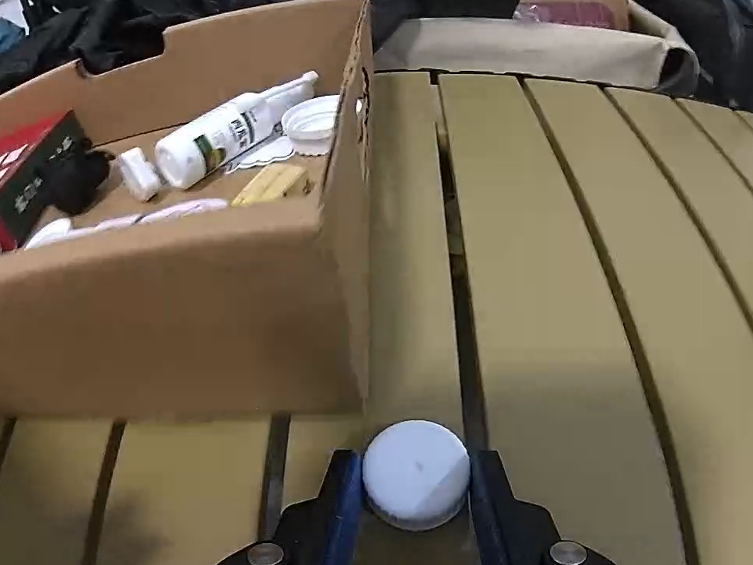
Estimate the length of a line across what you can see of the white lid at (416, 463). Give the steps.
True size ≈ 2.8 cm
Endpoints: (416, 420), (416, 530)
Size in the image = 530 - 420 = 110 px
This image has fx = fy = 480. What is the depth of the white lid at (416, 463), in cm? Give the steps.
Depth = focal length * true size / size in the image = 480 * 2.8 / 110 = 12.2 cm
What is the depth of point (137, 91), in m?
0.226
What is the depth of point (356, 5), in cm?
19.8
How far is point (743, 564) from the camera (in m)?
0.103
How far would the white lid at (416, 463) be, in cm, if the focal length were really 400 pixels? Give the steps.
Depth = focal length * true size / size in the image = 400 * 2.8 / 110 = 10.2 cm
